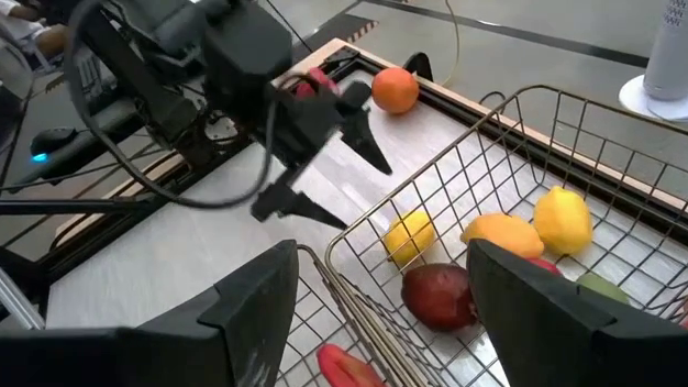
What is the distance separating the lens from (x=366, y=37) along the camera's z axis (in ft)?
9.616

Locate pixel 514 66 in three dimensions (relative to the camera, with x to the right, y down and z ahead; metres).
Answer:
(0.989, -0.735, 2.042)

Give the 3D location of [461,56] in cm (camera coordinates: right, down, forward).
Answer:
(75.7, -88.5, 229.2)

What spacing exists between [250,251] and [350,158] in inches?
8.52

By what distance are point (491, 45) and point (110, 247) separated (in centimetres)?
234.1

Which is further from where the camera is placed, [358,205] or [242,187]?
[242,187]

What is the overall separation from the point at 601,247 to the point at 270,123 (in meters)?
0.361

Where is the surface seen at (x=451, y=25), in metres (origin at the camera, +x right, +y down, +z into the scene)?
(0.786, -1.229, 2.599)

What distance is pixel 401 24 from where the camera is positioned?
2.871m

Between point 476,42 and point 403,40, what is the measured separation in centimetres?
57.7

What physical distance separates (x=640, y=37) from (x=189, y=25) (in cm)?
235.8

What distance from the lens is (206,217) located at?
2.079 feet

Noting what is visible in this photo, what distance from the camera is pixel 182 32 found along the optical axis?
318 millimetres

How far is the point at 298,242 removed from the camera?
1.706ft

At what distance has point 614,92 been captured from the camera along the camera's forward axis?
5.396ft

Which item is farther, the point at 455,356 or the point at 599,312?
the point at 455,356

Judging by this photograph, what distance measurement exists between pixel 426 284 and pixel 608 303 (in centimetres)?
28.4

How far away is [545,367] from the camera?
0.226 ft

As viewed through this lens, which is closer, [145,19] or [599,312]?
[599,312]

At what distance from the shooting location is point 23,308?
23.24 inches

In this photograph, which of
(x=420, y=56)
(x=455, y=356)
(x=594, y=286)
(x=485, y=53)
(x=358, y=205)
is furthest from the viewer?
(x=485, y=53)

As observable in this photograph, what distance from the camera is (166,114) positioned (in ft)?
1.932

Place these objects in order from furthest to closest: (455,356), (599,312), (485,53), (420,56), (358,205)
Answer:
(485,53)
(420,56)
(358,205)
(455,356)
(599,312)
